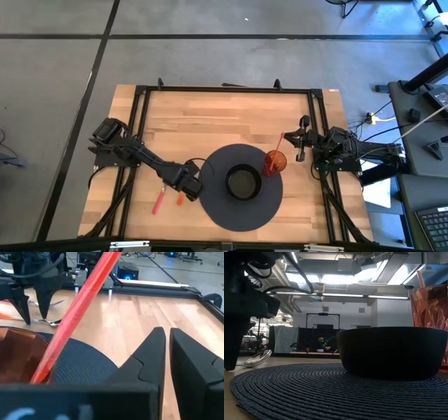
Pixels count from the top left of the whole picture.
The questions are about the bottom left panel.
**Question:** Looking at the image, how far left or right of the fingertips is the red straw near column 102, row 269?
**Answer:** 2.8 cm to the left

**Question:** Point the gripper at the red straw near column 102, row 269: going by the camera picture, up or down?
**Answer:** up

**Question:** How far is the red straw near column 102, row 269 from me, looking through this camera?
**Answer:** approximately 9.6 cm

